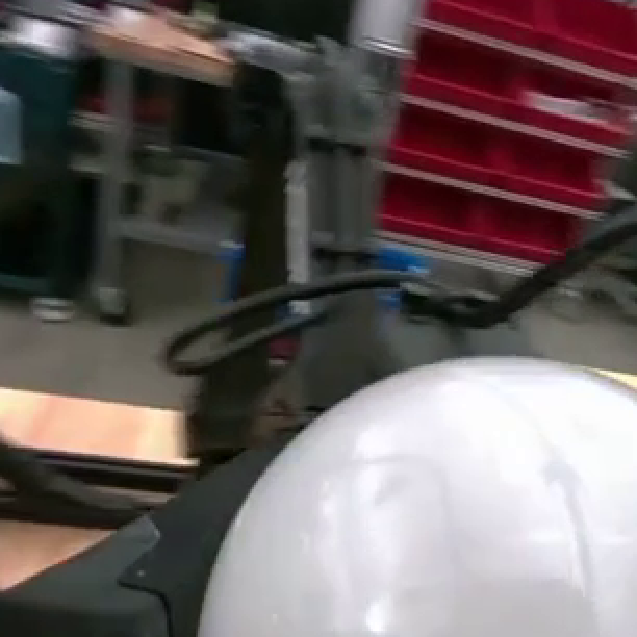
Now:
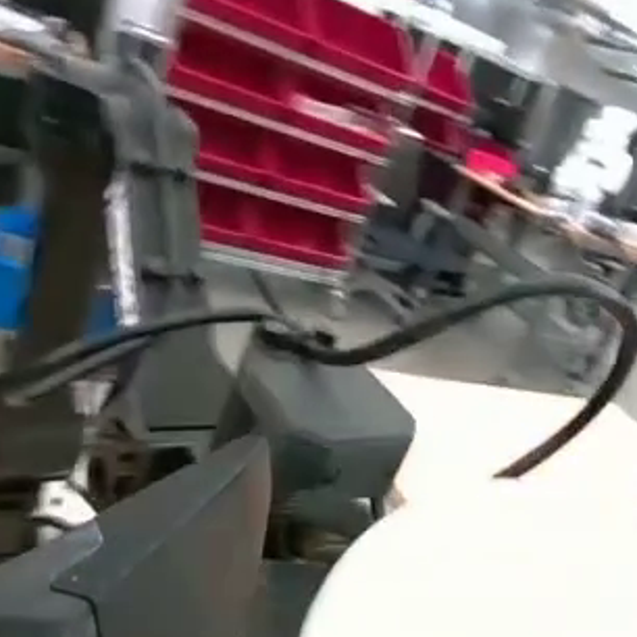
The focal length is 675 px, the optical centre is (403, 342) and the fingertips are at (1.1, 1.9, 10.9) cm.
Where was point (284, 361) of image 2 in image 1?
[425, 324]
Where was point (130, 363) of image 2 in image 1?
[298, 339]
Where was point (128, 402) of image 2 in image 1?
[292, 378]
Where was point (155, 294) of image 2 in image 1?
[325, 271]
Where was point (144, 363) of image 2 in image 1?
[309, 338]
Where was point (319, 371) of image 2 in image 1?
[466, 336]
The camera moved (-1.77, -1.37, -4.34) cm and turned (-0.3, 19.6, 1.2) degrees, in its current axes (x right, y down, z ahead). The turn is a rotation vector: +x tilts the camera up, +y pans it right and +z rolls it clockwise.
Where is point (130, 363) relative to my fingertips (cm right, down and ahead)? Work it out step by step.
In image 1: (298, 339)
Lens distortion: small
Corrected for the turn = (298, 339) rotated by (0.3, -19.6, -1.2) degrees = (37, 340)
Parallax in x = 37 - 130 = -93 px
Pixels from centre = 37 - 403 = -366 px
Depth = (focal length × move right - pixels from centre × move ahead) / parallax = (675 × (-1.77) - (-366) × (-4.34)) / (-93) = (-1194.75 - 1588.44) / (-93) = -2783.19 / (-93) = 29.9 cm
Right of the camera = (x - centre x) × depth / focal length = (130 - 403) × 29.9 / 675 = -12.1 cm
Down from the camera = (y - centre y) × depth / focal length = (363 - 342) × 29.9 / 675 = 0.9 cm
From the fingertips = (right, down, depth) - fingertips = (-12.1, 0.9, 29.9) - (1.1, 1.9, 10.9) = (-13.2, -1.0, 19.0) cm
Between the fingers? no
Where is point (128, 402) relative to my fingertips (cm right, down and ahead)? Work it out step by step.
In image 1: (292, 378)
Lens distortion: small
Corrected for the turn = (292, 378) rotated by (0.3, -19.6, -1.2) degrees = (31, 384)
Parallax in x = 31 - 128 = -97 px
Pixels from centre = 31 - 403 = -372 px
Depth = (focal length × move right - pixels from centre × move ahead) / parallax = (675 × (-1.77) - (-372) × (-4.34)) / (-97) = (-1194.75 - 1614.48) / (-97) = -2809.23 / (-97) = 29.0 cm
Right of the camera = (x - centre x) × depth / focal length = (128 - 403) × 29.0 / 675 = -11.8 cm
Down from the camera = (y - centre y) × depth / focal length = (402 - 342) × 29.0 / 675 = 2.6 cm
From the fingertips = (right, down, depth) - fingertips = (-11.8, 2.6, 29.0) - (1.1, 1.9, 10.9) = (-12.9, 0.7, 18.1) cm
Between the fingers? no
